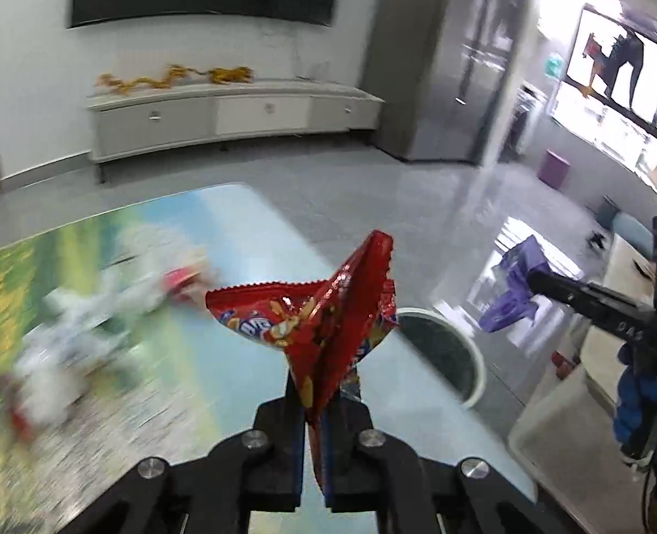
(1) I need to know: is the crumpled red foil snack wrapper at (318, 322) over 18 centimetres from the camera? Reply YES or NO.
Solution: NO
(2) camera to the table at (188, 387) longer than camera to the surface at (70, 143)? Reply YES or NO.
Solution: NO
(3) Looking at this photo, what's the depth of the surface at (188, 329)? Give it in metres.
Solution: 0.297 metres
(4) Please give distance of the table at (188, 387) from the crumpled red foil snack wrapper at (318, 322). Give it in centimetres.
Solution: 21.1 centimetres
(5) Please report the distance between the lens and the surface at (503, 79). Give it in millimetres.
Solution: 2186 millimetres
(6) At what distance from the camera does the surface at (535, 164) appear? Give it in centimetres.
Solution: 331.3 centimetres
